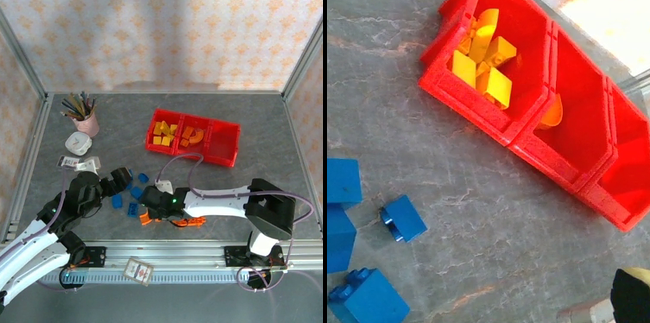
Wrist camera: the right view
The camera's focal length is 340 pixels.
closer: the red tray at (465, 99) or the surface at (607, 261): red tray at (465, 99)
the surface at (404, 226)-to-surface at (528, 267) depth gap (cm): 13
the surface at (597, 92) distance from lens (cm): 49
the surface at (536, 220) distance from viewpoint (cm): 41
